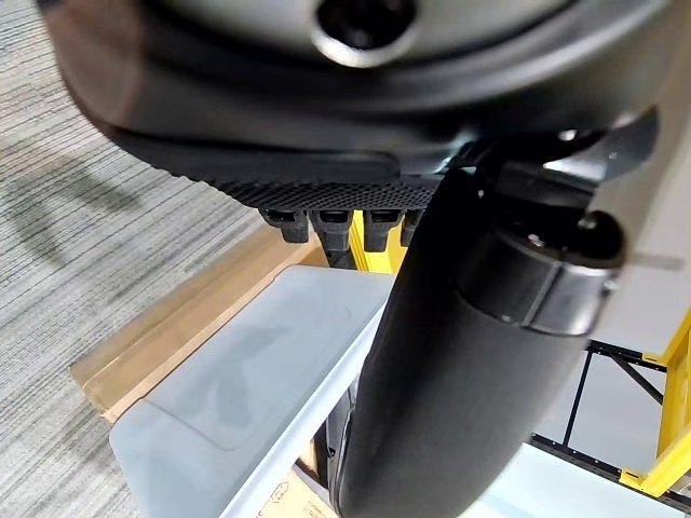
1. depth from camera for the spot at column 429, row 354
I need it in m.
0.072 m
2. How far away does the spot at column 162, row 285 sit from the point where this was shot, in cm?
69.0 cm
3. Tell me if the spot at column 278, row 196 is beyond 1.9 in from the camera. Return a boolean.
true
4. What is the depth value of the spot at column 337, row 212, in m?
0.131 m
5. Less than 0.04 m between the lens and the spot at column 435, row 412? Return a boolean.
false
